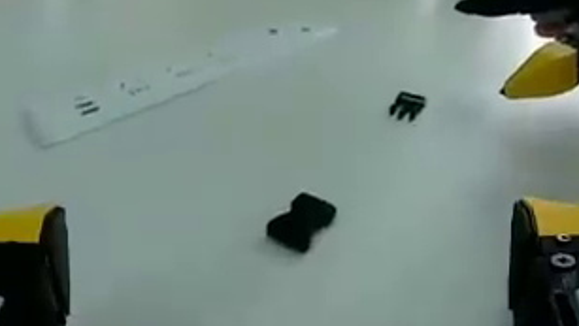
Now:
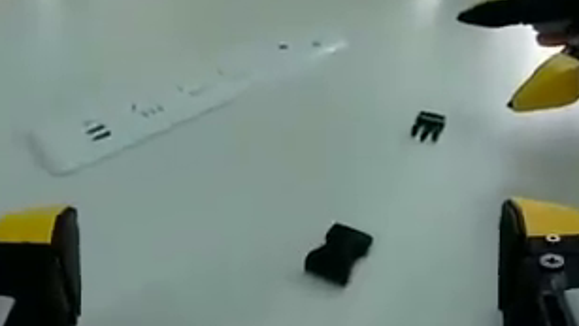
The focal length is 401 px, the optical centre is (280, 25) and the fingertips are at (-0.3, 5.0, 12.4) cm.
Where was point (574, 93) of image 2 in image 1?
[568, 81]
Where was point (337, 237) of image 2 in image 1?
[303, 206]
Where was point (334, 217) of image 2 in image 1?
[304, 188]
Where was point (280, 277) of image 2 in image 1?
[249, 246]
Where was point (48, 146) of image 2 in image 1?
[39, 120]
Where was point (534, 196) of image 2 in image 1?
[542, 195]
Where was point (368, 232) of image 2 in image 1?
[334, 203]
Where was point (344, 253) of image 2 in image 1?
[307, 222]
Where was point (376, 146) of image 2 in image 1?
[359, 126]
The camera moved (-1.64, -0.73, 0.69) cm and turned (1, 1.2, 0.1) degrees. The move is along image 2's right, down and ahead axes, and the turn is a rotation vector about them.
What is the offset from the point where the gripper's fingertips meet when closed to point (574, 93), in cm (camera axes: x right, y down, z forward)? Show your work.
In image 1: (568, 81)
Lens distortion: too large to triangulate
Depth: about 18.4 cm
Right of the camera: about 17.1 cm
Down from the camera: about 3.9 cm
Offset = (right, down, depth) - fingertips = (17.1, 3.9, 18.4) - (-0.3, 5.0, 12.4) = (17.4, -1.1, 6.0) cm
Between the fingers? no
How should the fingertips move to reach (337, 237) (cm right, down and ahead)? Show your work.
In image 1: (303, 206)
Lens distortion: too large to triangulate
Depth: about 15.4 cm
Right of the camera: about 2.5 cm
Down from the camera: about 9.1 cm
Offset = (right, down, depth) - fingertips = (2.5, 9.1, 15.4) - (-0.3, 5.0, 12.4) = (2.8, 4.1, 3.0) cm
Between the fingers? no
